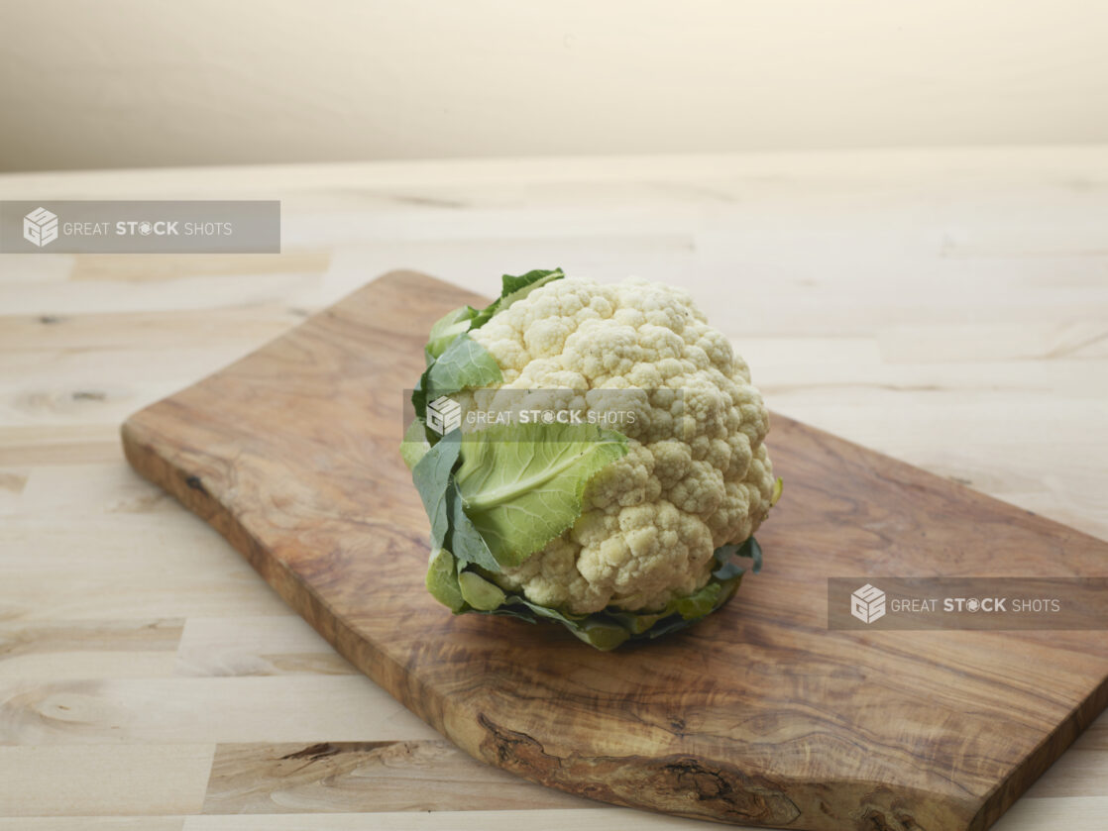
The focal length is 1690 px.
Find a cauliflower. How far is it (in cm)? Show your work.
Position in the image: (591, 475)
Opposite edges: (475, 309), (704, 615)
Size in pixels = √((704 − 475)² + (615 − 309)²) = 382 px
Actual size ≈ 17.0 cm
Distance = focal length × actual size / size in pixels = 1690 × 17.0 / 382 = 75.2 cm
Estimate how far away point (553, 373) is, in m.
0.752
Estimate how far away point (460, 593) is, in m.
0.757
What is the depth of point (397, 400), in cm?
91.5
